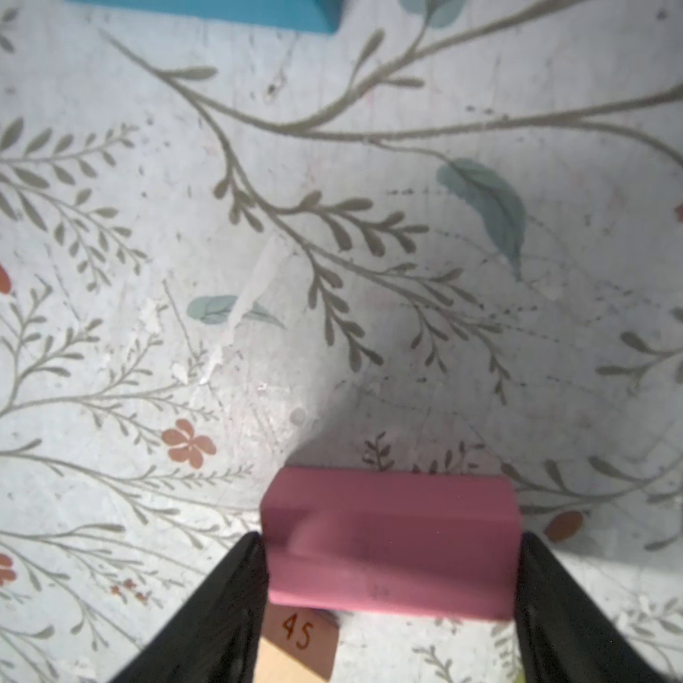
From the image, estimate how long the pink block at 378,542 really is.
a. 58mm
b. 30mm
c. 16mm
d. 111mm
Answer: a
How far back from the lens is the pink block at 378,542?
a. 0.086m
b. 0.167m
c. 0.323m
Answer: a
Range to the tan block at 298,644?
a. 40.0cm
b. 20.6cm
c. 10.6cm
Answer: c
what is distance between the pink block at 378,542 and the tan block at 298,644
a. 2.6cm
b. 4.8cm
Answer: b
